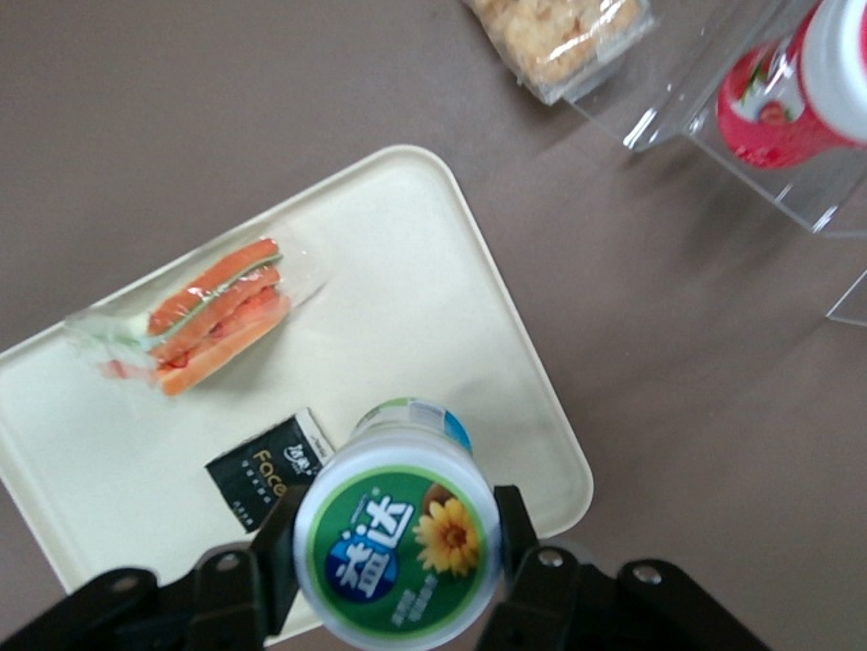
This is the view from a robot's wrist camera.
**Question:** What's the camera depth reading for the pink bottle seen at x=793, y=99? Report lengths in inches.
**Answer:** ~6.5 in.

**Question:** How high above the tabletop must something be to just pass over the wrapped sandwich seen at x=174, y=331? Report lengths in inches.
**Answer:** ~4.1 in.

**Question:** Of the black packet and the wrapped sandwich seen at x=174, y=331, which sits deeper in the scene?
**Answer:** The black packet.

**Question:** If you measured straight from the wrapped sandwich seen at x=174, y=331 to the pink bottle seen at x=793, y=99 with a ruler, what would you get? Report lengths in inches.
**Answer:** ~10.7 in.

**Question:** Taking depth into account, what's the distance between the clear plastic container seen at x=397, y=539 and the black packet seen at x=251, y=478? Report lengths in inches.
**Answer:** ~9.1 in.

